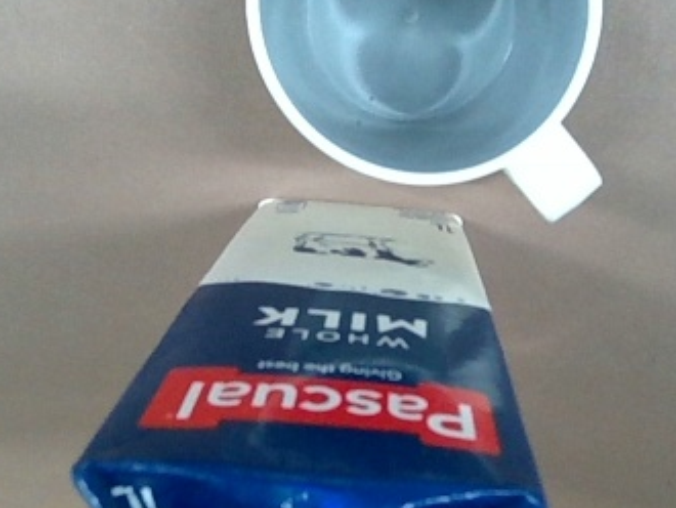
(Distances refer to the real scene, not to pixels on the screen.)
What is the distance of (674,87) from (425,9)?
9.1cm

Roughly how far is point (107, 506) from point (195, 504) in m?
0.013

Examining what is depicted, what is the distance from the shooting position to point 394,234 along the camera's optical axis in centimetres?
25.0

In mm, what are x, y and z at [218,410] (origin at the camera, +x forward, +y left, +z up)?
(133, 20, -26)

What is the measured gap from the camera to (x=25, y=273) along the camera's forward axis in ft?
1.002

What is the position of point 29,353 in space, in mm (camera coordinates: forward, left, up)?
(314, 120, -39)

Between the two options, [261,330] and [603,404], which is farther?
[603,404]

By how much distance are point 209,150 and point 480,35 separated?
0.104 m

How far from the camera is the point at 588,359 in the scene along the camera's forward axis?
30.0 centimetres

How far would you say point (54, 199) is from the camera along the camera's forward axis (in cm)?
29.7

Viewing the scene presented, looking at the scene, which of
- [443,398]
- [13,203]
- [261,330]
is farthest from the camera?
[13,203]

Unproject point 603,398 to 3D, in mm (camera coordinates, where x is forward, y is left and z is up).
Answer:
(304, -103, -56)

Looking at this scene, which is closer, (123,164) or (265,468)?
(265,468)

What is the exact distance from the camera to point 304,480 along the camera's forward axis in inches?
4.58

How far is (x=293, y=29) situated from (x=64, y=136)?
10.3 cm

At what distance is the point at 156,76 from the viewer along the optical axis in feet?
0.925

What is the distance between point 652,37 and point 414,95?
3.30 inches

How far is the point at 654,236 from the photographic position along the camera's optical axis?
0.286 meters

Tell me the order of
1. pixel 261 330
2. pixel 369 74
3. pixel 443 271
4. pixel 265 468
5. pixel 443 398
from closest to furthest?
pixel 265 468, pixel 443 398, pixel 261 330, pixel 443 271, pixel 369 74

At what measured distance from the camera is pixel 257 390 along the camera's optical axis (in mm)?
140

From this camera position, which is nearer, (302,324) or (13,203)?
(302,324)

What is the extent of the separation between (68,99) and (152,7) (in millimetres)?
45

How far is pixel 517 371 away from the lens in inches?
11.93
